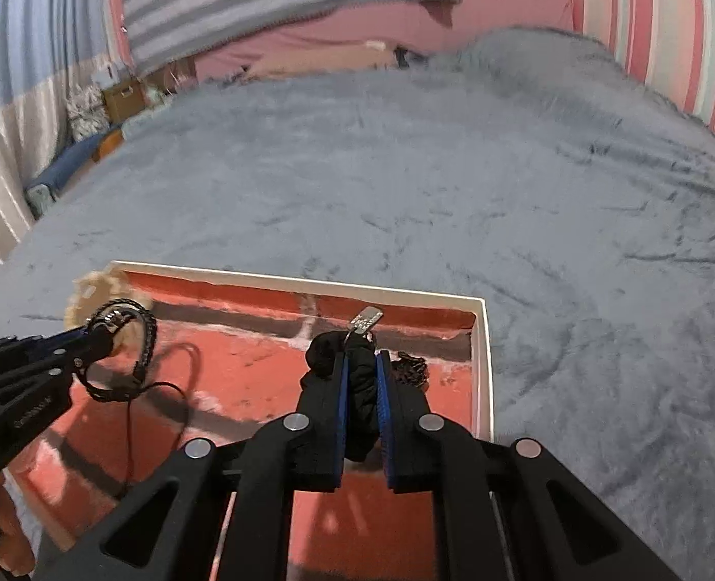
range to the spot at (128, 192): 0.431 m
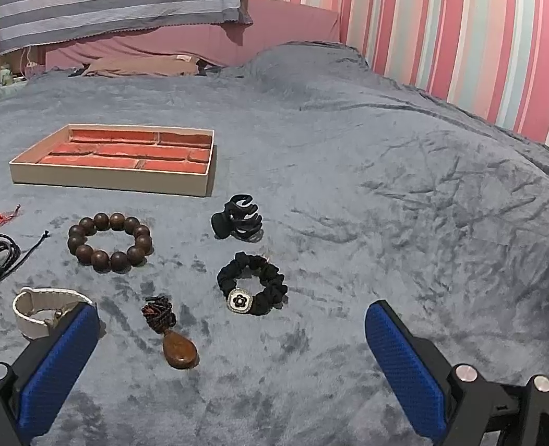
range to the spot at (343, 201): 0.479 m
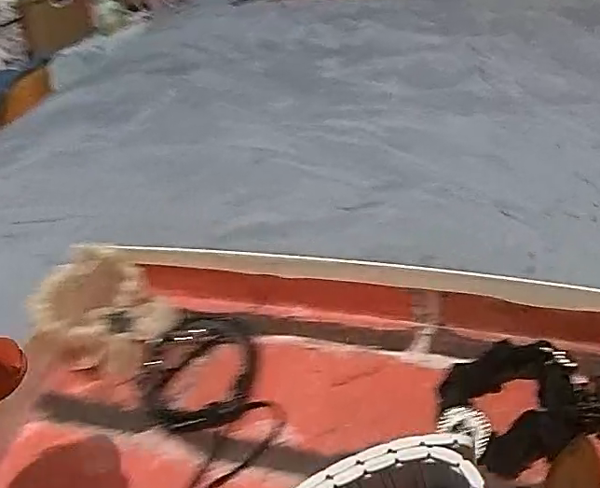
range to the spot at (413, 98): 0.579 m
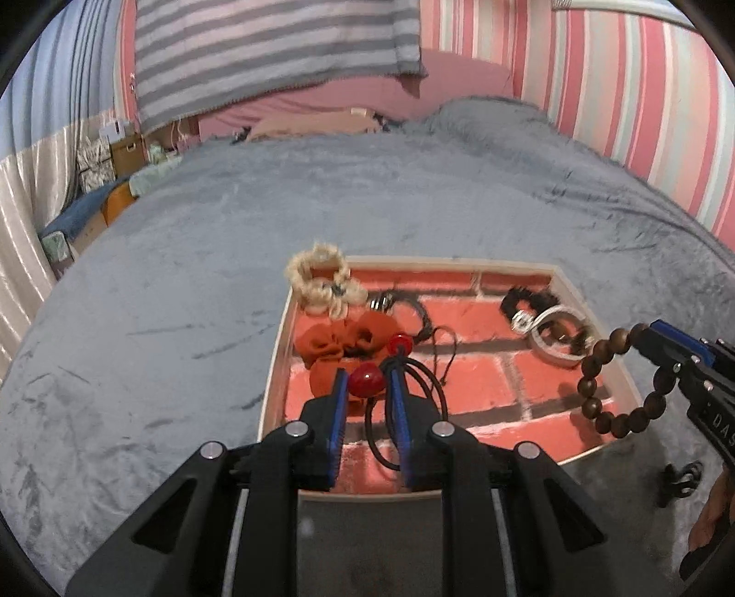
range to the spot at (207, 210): 0.505 m
